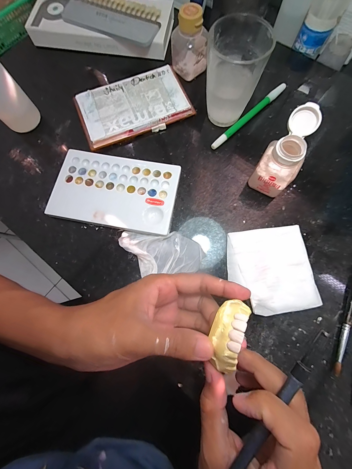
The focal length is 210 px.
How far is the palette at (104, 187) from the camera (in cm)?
26.3
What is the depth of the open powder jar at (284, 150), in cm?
23.3
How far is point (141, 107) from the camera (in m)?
0.283
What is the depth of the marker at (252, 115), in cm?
28.8
